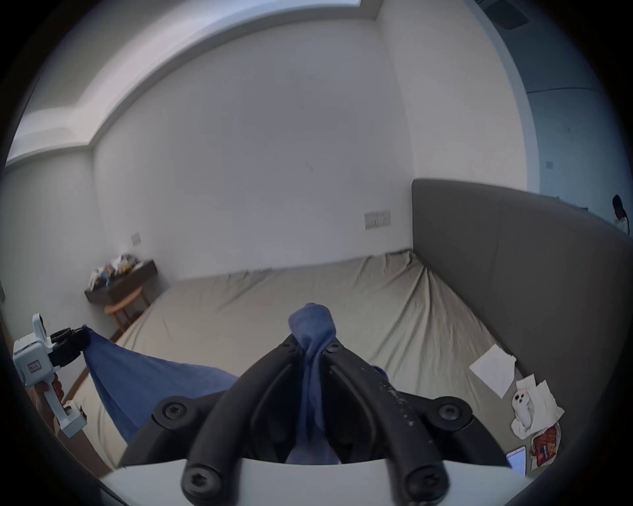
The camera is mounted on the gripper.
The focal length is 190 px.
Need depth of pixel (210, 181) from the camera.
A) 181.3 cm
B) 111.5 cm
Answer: B)
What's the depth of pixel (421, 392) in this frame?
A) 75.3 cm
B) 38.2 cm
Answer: B)
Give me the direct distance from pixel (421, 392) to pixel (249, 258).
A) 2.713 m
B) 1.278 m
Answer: B)
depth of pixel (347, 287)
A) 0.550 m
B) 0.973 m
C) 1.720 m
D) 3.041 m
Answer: B)
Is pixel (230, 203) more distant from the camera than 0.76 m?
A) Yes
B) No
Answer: A)
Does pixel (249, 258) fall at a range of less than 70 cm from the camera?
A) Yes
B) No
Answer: B)
